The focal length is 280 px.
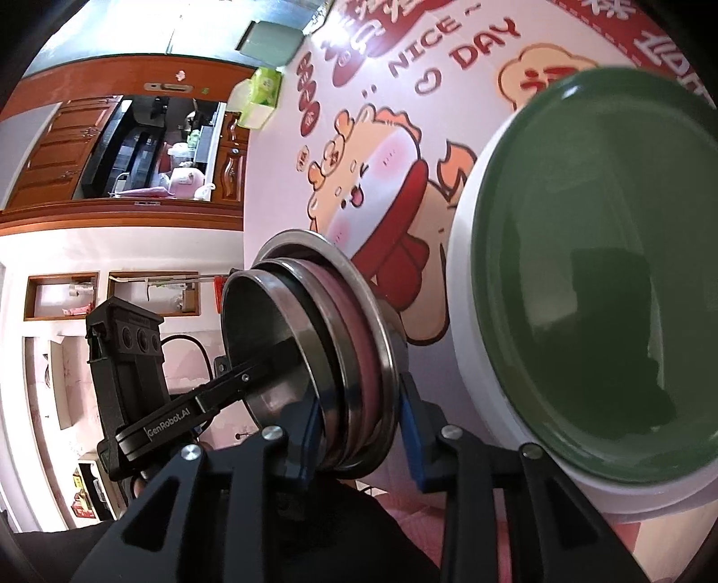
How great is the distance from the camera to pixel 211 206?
1.15 metres

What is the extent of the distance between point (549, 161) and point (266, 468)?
6.30 inches

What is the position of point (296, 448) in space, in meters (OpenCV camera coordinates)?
(-0.019, 0.042, 0.074)

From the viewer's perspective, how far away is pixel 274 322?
175 millimetres

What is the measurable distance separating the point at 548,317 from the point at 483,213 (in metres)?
0.06

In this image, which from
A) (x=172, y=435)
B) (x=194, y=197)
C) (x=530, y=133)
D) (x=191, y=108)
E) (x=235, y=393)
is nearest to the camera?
(x=530, y=133)

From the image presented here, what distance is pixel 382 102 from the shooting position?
0.694 feet

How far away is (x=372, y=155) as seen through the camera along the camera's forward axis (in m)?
0.23

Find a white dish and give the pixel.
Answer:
(467, 287)

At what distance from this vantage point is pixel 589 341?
0.299ft

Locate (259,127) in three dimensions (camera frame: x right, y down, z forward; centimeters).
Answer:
(-23.3, -42.1, 50.2)

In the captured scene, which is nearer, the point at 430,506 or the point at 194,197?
the point at 430,506

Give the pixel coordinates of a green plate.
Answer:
(597, 278)

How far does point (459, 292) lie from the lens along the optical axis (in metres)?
0.14

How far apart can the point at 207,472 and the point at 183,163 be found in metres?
1.78

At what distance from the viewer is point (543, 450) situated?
6.2 cm

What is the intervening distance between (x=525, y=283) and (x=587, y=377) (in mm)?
55

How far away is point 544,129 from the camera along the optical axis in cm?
8.2

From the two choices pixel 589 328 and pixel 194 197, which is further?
pixel 194 197
